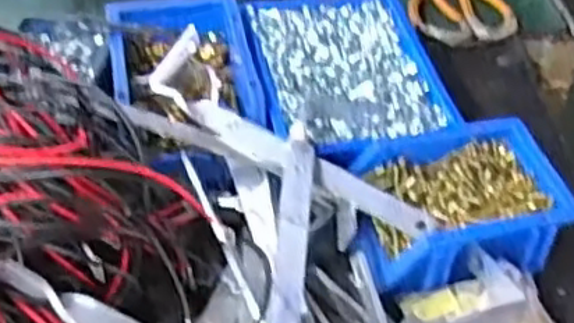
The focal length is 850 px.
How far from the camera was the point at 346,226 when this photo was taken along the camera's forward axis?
59.9cm

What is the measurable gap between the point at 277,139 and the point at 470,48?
292 millimetres

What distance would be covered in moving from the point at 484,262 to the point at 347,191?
106mm

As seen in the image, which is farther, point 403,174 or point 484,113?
point 484,113

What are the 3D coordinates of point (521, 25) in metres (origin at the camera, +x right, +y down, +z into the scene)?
(0.240, -0.139, 0.876)

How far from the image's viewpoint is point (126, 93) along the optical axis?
662mm

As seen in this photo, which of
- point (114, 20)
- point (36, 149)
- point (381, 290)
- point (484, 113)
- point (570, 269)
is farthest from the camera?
point (484, 113)

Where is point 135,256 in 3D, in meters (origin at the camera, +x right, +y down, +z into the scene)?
(-0.095, 0.060, 0.535)

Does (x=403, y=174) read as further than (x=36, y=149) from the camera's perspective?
Yes

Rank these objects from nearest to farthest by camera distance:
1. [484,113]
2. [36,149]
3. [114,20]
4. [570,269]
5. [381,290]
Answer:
[36,149] → [381,290] → [570,269] → [114,20] → [484,113]

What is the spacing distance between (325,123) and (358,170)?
0.062m

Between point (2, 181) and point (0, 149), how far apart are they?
0.065 ft

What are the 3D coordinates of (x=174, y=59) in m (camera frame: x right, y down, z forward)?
(-0.090, -0.082, 0.682)

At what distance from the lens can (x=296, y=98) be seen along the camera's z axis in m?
0.691

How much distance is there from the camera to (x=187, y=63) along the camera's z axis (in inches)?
27.22

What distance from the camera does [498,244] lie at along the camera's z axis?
1.939 ft

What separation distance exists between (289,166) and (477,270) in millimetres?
149

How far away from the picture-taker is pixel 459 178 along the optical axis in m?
0.639

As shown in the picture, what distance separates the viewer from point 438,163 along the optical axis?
647 millimetres

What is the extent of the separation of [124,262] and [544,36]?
0.527 m

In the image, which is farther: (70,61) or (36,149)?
(70,61)

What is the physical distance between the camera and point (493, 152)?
0.646 metres

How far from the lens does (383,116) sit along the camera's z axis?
0.688 m
